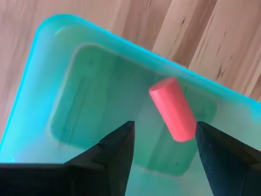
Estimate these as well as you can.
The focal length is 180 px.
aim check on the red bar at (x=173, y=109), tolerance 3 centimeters yes
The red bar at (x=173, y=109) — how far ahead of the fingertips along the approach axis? 5.9 centimeters or so.
